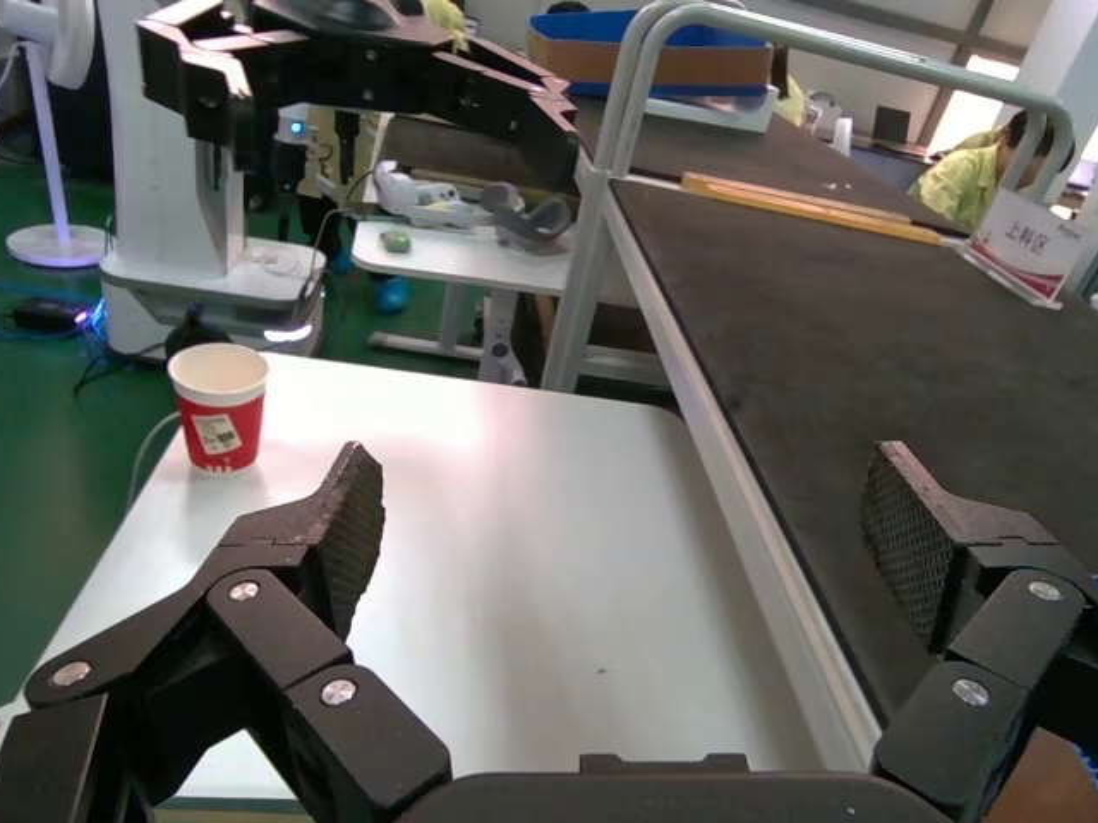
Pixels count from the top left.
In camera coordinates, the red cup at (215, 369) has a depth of 67.0 centimetres.
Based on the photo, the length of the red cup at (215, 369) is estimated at 11.9 centimetres.
